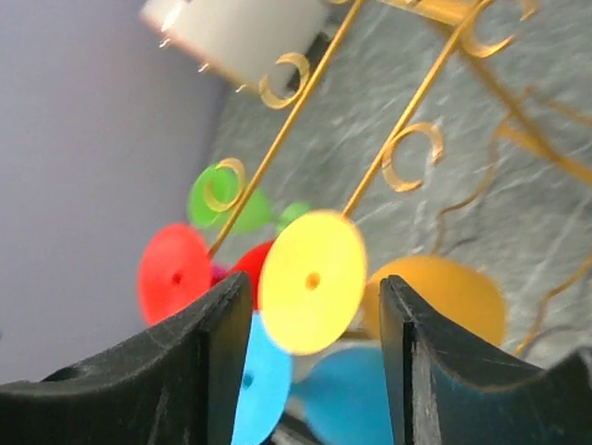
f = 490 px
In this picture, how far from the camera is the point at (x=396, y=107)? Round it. 0.68 m from the camera.
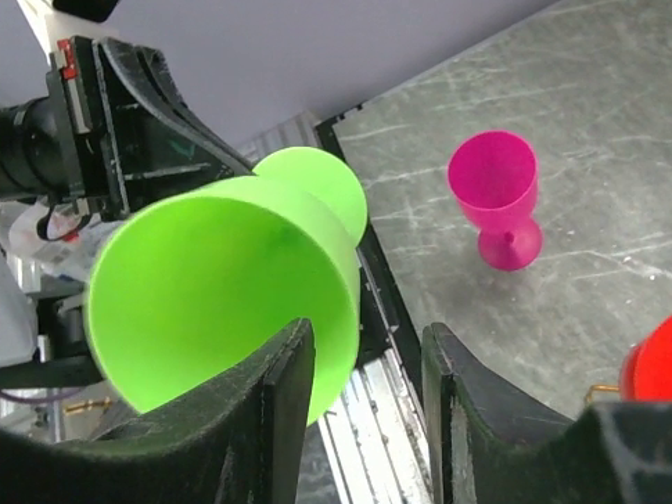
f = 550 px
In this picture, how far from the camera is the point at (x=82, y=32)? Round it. 0.32 m from the camera.
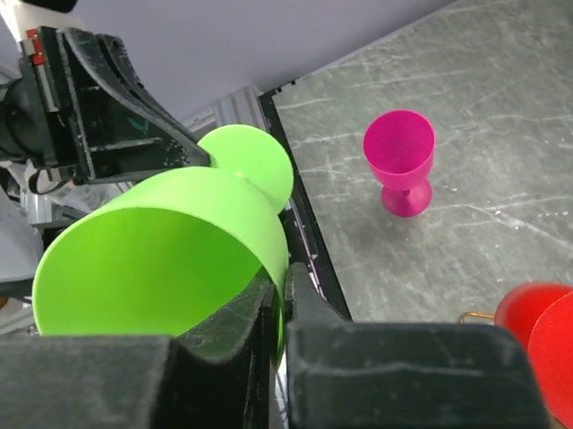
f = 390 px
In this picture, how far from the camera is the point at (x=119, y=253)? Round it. 0.16 m from the camera.
